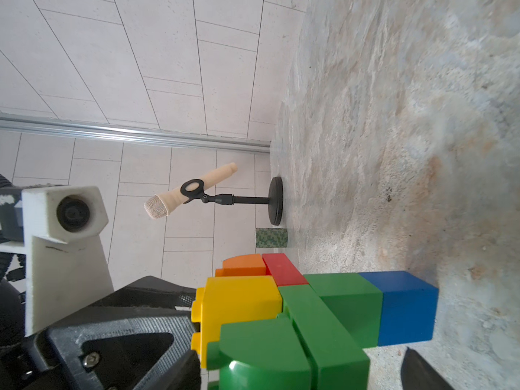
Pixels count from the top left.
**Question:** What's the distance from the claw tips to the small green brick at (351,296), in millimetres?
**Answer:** The gap is 57 millimetres.

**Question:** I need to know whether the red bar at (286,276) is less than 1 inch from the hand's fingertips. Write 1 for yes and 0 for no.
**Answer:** 0

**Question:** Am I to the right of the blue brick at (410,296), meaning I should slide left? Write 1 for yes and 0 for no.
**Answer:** 0

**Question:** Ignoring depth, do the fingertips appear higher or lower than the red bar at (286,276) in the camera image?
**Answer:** In the camera image, the fingertips appear lower than the red bar at (286,276).

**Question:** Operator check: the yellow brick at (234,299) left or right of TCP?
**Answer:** For the yellow brick at (234,299), it's left.

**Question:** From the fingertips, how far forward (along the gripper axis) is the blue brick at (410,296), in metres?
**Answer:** Roughly 0.052 metres ahead of the tips.

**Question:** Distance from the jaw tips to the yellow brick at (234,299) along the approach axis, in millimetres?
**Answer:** Still 31 millimetres.

